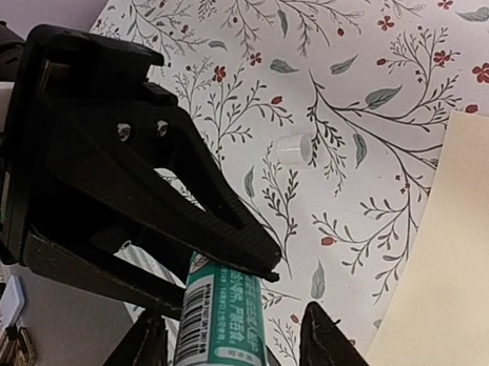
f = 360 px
Question: In the camera's view, should the gripper head left or right to get from the small white cap @ [294, 148] to the cream envelope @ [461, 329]?
a. left b. right
Answer: b

Question: Which side of the cream envelope needs a block so the small white cap @ [294, 148] can't slide sideways into it, right or left, from the camera's view?
a. right b. left
Answer: b

